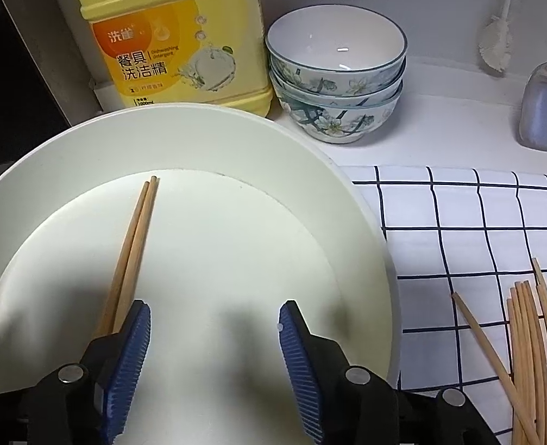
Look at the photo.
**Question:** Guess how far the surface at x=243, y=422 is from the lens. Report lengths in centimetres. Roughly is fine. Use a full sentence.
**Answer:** The surface at x=243, y=422 sits 15 cm from the camera.

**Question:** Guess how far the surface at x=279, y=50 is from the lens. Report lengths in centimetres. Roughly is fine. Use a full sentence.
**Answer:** The surface at x=279, y=50 sits 24 cm from the camera.

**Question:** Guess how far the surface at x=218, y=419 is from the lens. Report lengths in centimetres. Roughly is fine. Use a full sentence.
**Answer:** The surface at x=218, y=419 sits 15 cm from the camera.

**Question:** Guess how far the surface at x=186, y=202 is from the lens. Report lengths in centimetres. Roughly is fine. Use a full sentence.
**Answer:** The surface at x=186, y=202 sits 24 cm from the camera.

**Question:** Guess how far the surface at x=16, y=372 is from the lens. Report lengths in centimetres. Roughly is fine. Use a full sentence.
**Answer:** The surface at x=16, y=372 sits 16 cm from the camera.

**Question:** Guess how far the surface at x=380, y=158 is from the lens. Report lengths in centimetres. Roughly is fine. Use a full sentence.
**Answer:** The surface at x=380, y=158 sits 29 cm from the camera.

